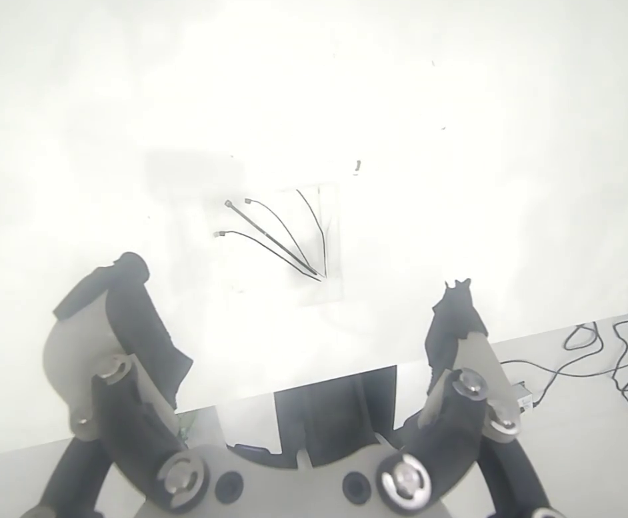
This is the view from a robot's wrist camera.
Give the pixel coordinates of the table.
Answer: (488, 93)
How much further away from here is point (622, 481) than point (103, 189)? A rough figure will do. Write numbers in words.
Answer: Sixty-five inches.
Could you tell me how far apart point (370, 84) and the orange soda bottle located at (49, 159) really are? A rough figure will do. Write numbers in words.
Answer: Not found.
